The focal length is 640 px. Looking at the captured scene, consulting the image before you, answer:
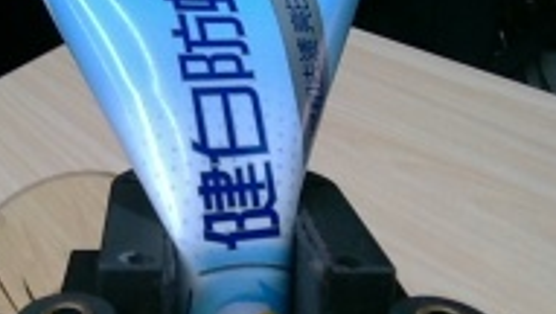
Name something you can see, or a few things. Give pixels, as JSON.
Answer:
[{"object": "glass", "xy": [27, 242]}]

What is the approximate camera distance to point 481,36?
4.563 ft

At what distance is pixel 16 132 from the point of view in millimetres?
450

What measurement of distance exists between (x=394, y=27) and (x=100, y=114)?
3.708ft

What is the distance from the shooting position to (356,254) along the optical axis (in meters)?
0.08

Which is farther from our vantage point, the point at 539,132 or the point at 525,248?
the point at 539,132

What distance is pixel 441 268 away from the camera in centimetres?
33.4

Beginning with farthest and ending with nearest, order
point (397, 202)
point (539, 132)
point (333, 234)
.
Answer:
point (539, 132) > point (397, 202) > point (333, 234)

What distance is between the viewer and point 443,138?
1.349 feet

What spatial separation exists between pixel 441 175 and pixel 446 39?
111.1cm

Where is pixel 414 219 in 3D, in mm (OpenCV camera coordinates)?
(71, 34, 361)

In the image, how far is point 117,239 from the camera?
7.7cm

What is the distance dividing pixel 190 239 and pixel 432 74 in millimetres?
407

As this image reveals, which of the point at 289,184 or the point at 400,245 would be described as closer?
the point at 289,184

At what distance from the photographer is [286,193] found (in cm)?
8.6

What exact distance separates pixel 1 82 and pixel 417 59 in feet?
1.08

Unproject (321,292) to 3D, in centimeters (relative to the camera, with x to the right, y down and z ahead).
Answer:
(0.5, 1.6, 7.5)

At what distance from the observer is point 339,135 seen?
0.42 metres
